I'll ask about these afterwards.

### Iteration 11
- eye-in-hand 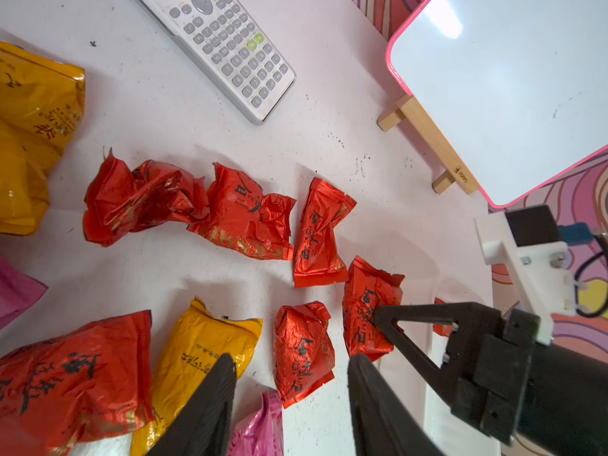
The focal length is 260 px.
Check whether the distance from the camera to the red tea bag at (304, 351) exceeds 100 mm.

yes

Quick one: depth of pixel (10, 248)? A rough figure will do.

about 136 mm

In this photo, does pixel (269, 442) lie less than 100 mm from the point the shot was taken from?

no


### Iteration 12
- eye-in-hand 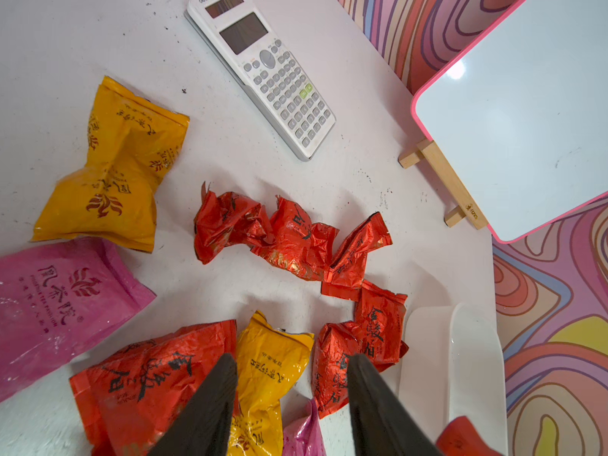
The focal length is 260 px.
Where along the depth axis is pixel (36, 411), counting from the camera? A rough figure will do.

about 133 mm

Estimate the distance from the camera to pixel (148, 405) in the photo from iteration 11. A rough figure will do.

about 128 mm

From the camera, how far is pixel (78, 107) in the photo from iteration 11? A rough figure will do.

about 145 mm

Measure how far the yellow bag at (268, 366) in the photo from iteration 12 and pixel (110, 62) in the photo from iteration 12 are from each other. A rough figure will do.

about 242 mm

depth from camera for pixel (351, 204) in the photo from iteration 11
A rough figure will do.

about 260 mm

